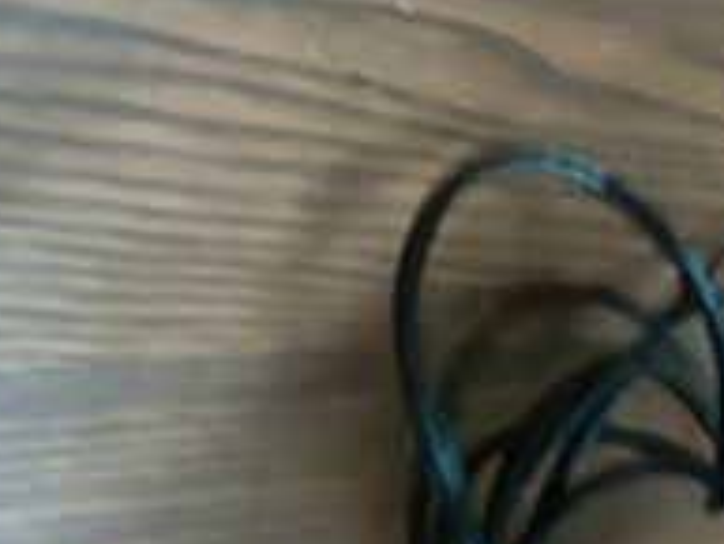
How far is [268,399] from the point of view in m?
0.239

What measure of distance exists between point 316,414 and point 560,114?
0.261 feet

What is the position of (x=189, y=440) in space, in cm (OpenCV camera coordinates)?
(-3.2, 3.2, 23.3)

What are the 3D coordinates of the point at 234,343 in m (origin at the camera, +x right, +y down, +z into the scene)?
(-0.023, 0.013, 0.229)

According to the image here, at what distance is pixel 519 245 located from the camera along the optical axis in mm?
262

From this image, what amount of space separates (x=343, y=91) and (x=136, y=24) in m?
0.041

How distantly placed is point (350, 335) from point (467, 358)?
0.034 metres

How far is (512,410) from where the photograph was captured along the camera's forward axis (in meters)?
0.281

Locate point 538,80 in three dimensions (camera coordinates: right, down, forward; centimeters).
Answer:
(3.6, -3.8, 24.5)

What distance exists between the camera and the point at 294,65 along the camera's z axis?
21.2 cm

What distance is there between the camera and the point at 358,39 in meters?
0.217

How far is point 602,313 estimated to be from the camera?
285 mm

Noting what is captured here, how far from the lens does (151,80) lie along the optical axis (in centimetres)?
19.9

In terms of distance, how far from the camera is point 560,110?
0.826 ft

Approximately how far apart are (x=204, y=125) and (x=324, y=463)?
8.2 cm

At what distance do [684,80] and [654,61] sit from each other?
12 millimetres

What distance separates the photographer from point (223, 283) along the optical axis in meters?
0.223
